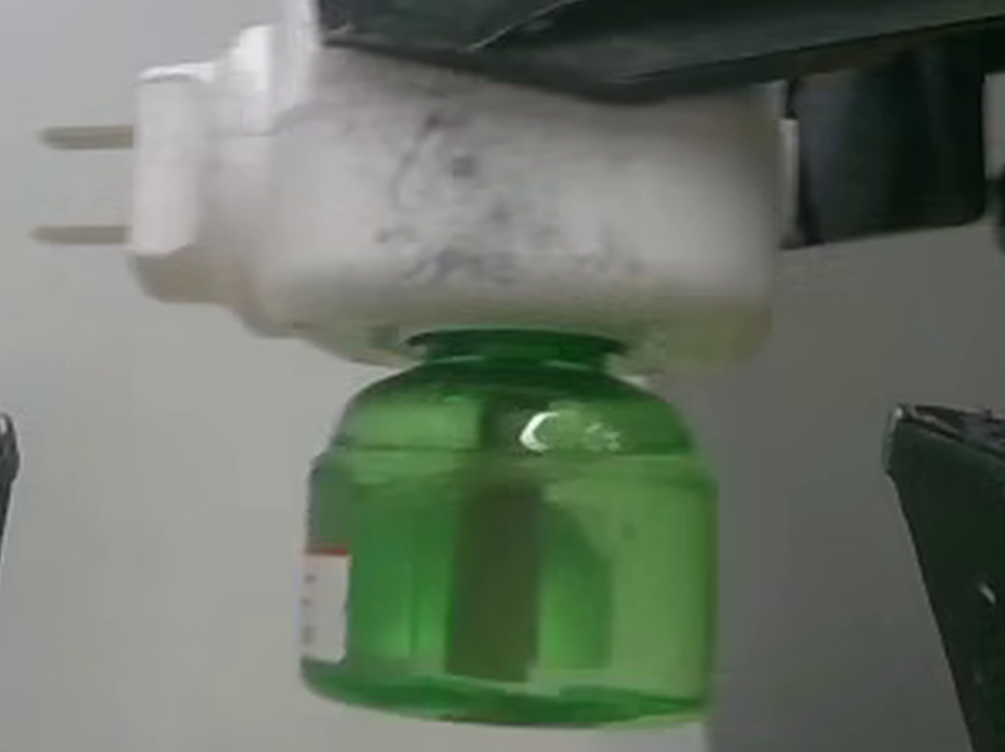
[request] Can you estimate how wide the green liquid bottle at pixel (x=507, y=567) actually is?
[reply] ~3.9 centimetres
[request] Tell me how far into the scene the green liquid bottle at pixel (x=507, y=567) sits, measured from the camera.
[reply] ~11.8 centimetres
